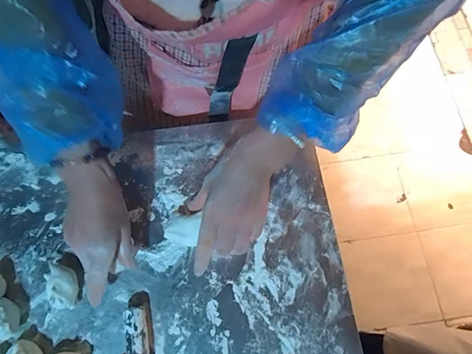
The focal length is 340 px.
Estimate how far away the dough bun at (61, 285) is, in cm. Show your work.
Edge pixels: (61, 264), (62, 305)
Actual size ≈ 5.3 cm
Apparent size = √((62 − 61)² + (305 − 264)²) = 41 px
Distance = focal length × actual size ÷ apparent size = 340 × 5.3 ÷ 41 = 44.0 cm
